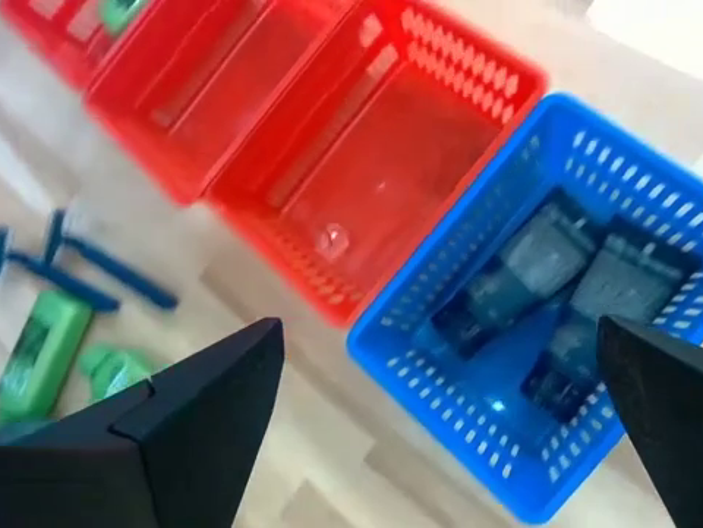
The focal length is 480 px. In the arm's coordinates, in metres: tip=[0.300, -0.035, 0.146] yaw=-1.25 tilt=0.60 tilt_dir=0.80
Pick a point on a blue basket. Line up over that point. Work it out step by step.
Blue basket: pixel (570, 338)
Where the gripper would land: (513, 343)
Gap right in the image ≈ 0.028 m
Gap up in the image ≈ 0.002 m
Image right, in the arm's axes = (cos(yaw), sin(yaw)) = (cos(-1.25), sin(-1.25)) = (0.315, -0.949)
Image up, in the arm's axes = (-sin(yaw), cos(yaw)) = (0.949, 0.315)
Move = gap right × image right + gap up × image up = 0.028 × (0.315, -0.949) + 0.002 × (0.949, 0.315) = (0.011, -0.026) m
Target = tip + move = (0.300, -0.035) + (0.011, -0.026) = (0.311, -0.061) m
Length of the move = √(0.011² + (-0.026)²) = 0.028 m
Lined up already (within 0.02 m)? 0.028 ≥ 0.02, so no
